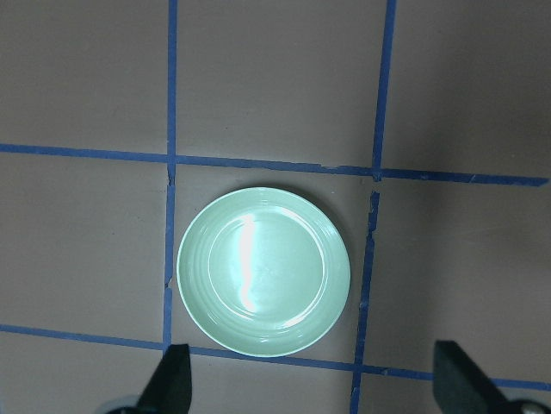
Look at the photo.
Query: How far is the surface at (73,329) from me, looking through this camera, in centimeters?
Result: 52.5 cm
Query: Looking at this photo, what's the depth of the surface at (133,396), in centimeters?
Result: 53.0 cm
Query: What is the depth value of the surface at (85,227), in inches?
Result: 19.7 in
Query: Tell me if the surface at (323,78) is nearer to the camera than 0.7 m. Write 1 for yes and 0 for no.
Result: 1
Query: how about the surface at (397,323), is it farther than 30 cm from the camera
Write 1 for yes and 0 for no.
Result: 1
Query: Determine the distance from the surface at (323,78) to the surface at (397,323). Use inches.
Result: 11.8 in
